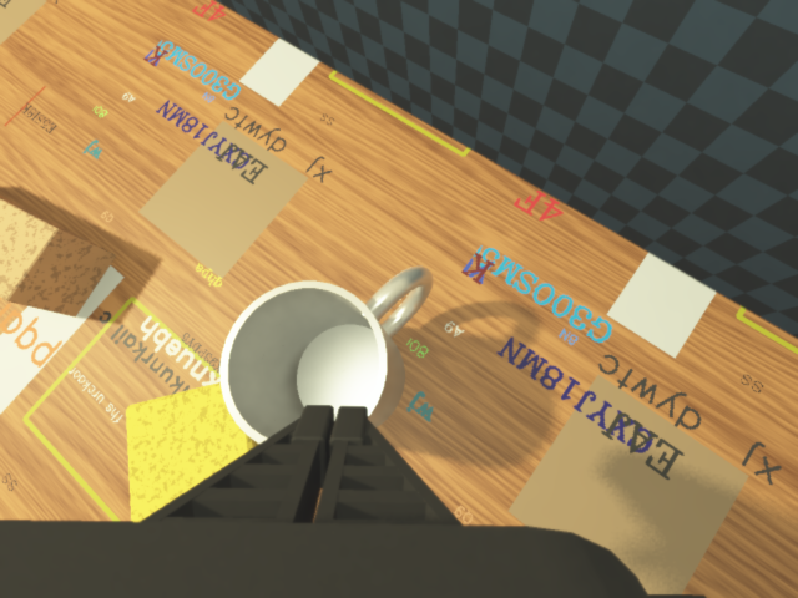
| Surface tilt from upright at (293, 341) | 0 deg |
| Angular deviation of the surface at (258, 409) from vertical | 0 deg |
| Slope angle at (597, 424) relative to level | 0 deg |
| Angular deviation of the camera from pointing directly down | 16 deg |
